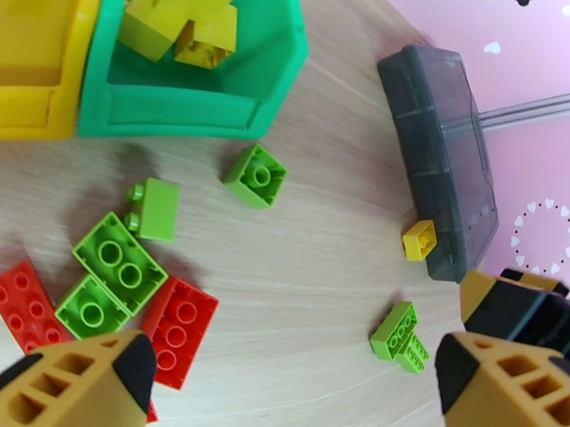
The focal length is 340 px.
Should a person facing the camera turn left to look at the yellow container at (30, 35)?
no

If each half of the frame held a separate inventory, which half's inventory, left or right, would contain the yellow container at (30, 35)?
left

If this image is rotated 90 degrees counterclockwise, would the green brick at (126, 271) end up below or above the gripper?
below

